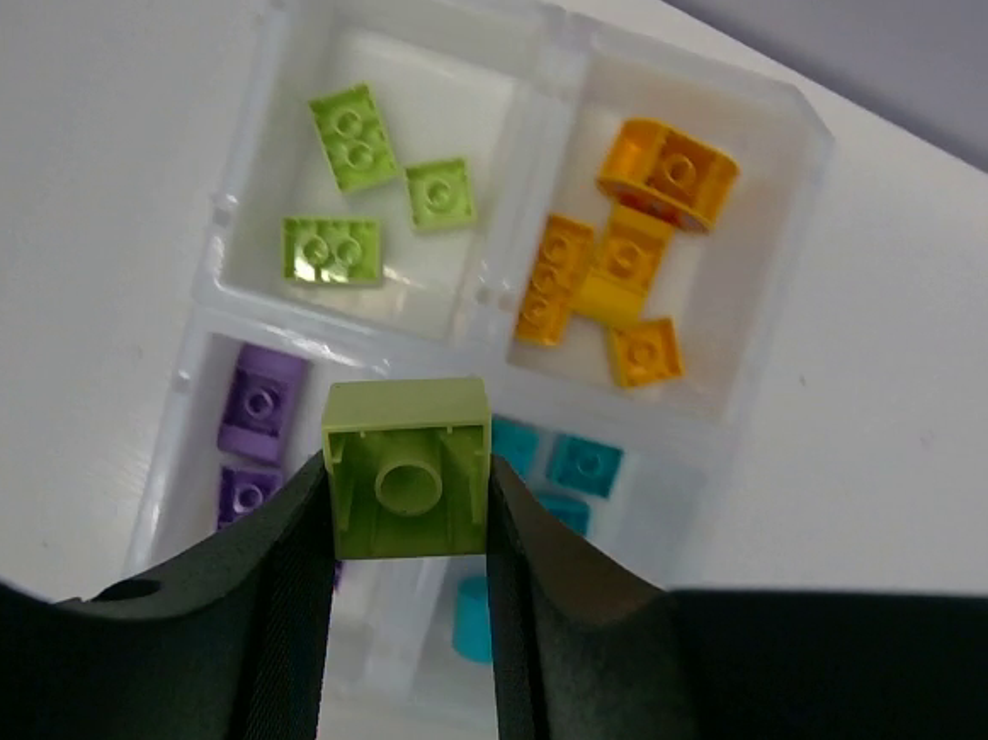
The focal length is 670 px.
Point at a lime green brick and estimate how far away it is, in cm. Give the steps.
Location: (405, 432)
Edges: (404, 379), (409, 556)
Apparent span = sqrt((409 - 404)**2 + (556 - 379)**2) = 177 px
Real span ~ 3.7 cm
Depth = focal length * real span / apparent span = 670 * 3.7 / 177 = 14.0 cm
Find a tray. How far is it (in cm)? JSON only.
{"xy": [499, 261], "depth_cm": 27.7}
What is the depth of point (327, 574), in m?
0.13
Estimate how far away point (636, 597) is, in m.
0.07
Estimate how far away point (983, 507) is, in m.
0.38
